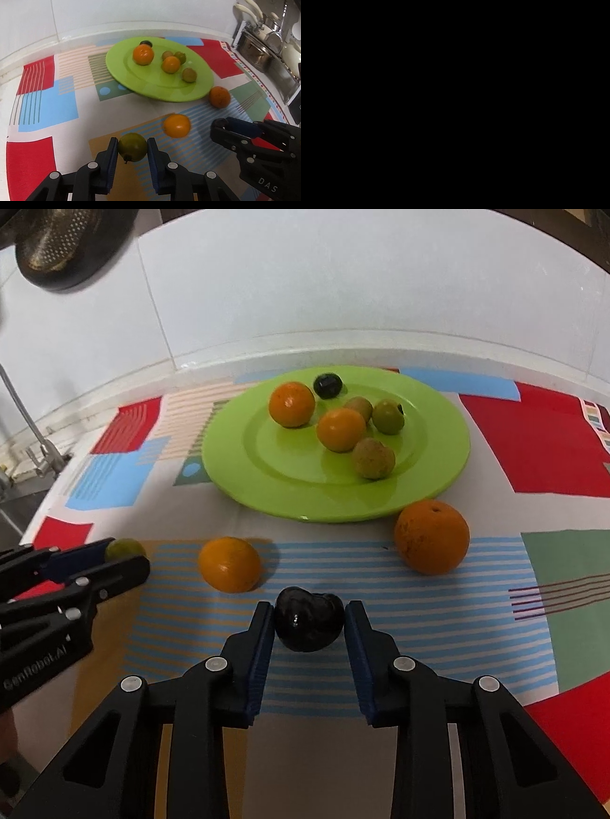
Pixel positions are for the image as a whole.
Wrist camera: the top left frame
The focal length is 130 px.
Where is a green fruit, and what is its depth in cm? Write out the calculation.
Position in the image: (132, 147)
Opposite edges: (129, 132), (135, 162)
Size in pixels = √((135 - 129)² + (162 - 132)²) = 31 px
Physical size ≈ 2.7 cm
Distance = focal length · physical size / size in pixels = 130 · 2.7 / 31 = 11.3 cm
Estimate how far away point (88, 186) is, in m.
0.059
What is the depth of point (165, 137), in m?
0.161
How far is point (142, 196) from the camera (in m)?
0.116
